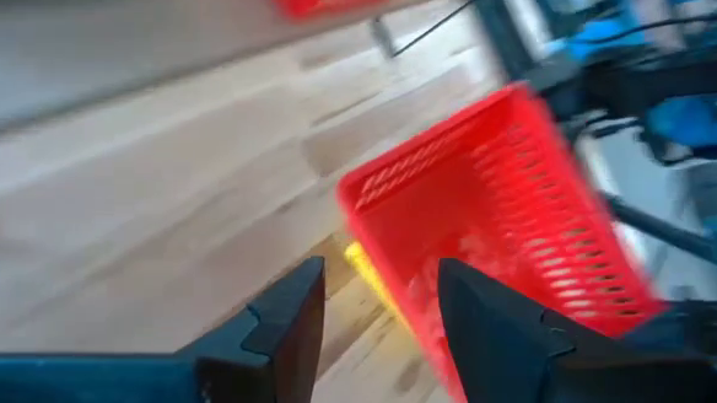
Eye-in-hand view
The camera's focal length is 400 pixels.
the spot at pixel column 23, row 207 distance from viewpoint:
226 mm
the spot at pixel column 695, row 245 depth (from camera):
538 mm
how much farther the spot at pixel column 582, row 167 is than the spot at pixel column 55, row 334:
372 mm
more distant: the spot at pixel column 419, row 41 or the spot at pixel column 270, row 349:
the spot at pixel column 419, row 41
